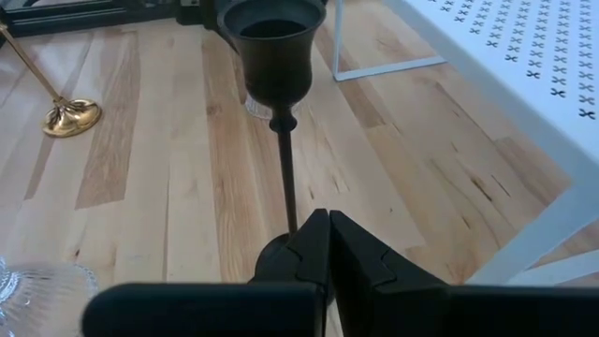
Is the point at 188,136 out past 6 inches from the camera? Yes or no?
yes

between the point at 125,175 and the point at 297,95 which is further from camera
the point at 125,175

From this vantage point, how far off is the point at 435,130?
13.6 inches

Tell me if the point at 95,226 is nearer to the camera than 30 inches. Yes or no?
yes

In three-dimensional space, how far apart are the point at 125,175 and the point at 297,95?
10.9 inches

